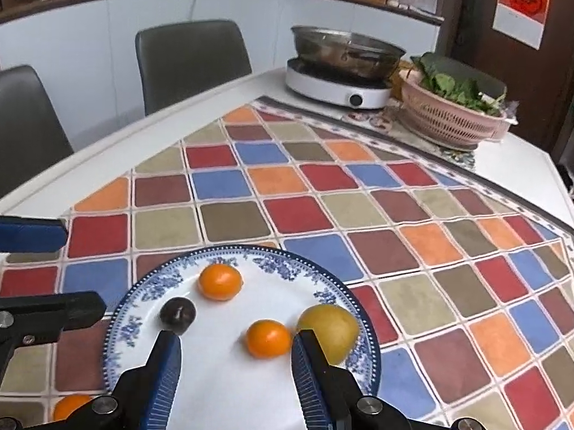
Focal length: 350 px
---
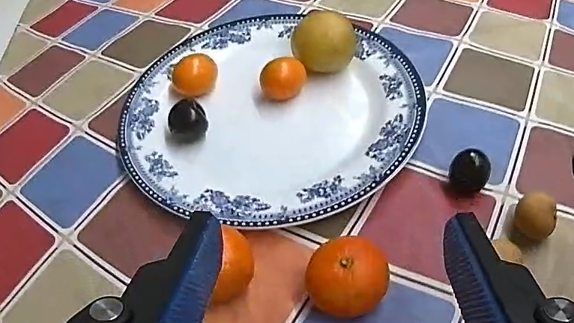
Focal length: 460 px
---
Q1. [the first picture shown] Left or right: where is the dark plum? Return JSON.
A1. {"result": "left"}

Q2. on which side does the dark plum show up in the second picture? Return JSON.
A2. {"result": "left"}

